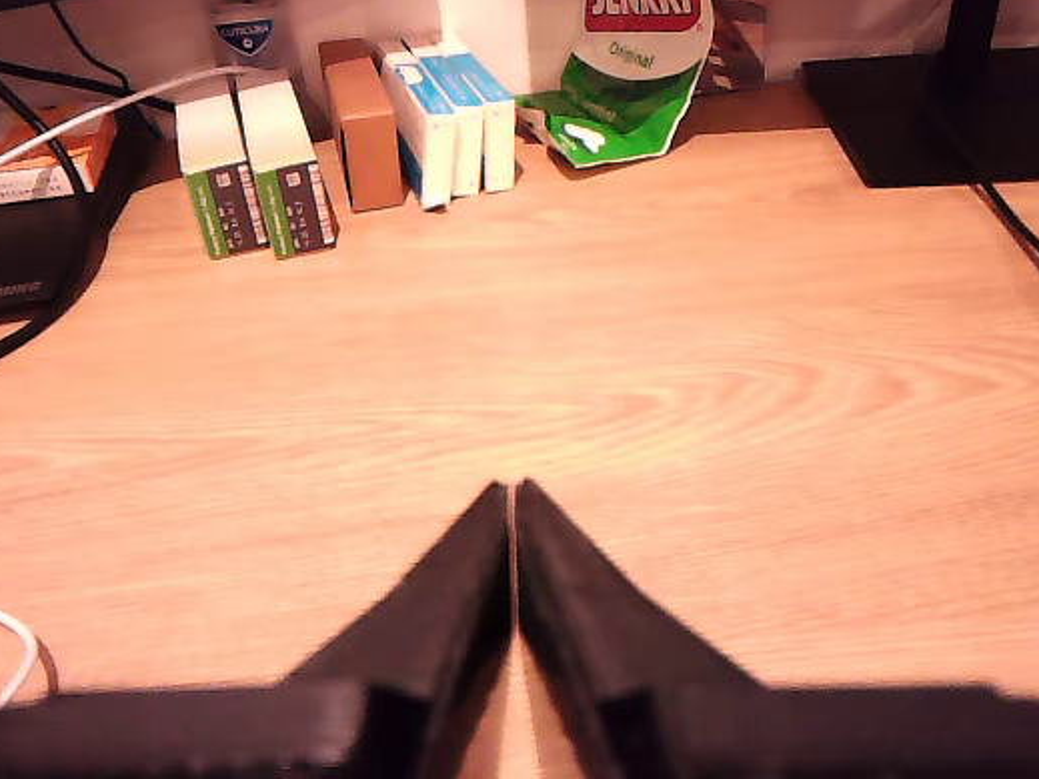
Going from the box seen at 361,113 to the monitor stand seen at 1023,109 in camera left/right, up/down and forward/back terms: 14.7 in to the right, 0.4 in up and 1.6 in forward.
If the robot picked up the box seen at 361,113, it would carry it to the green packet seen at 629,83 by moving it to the right in the frame.
